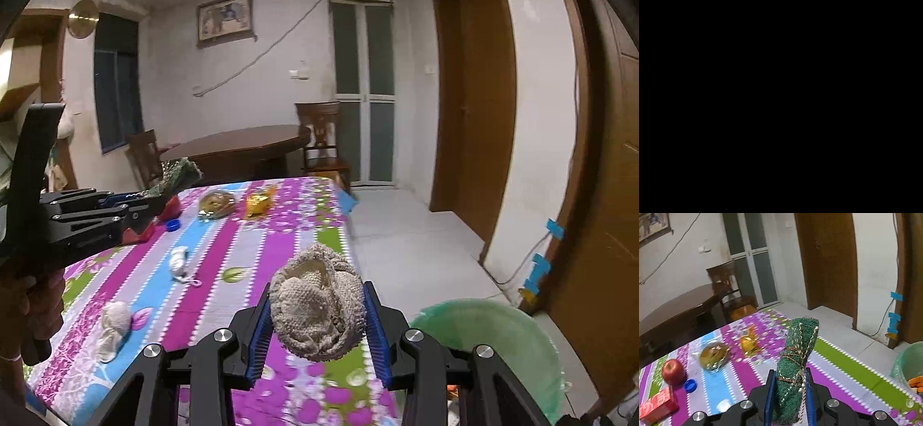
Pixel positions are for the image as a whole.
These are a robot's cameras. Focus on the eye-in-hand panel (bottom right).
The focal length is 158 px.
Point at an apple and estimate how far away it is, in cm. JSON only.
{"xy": [673, 371], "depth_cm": 33.7}
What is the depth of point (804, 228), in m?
1.767
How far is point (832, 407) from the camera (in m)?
0.075
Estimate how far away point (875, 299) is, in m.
1.337
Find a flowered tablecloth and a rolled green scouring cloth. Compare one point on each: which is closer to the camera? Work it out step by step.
Flowered tablecloth: pixel (727, 385), depth ≈ 34.2 cm
Rolled green scouring cloth: pixel (795, 370), depth ≈ 12.5 cm
Compare the depths: 12.5 < 34.2
Closer to the camera: rolled green scouring cloth
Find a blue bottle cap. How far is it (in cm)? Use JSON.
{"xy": [690, 385], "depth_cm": 35.1}
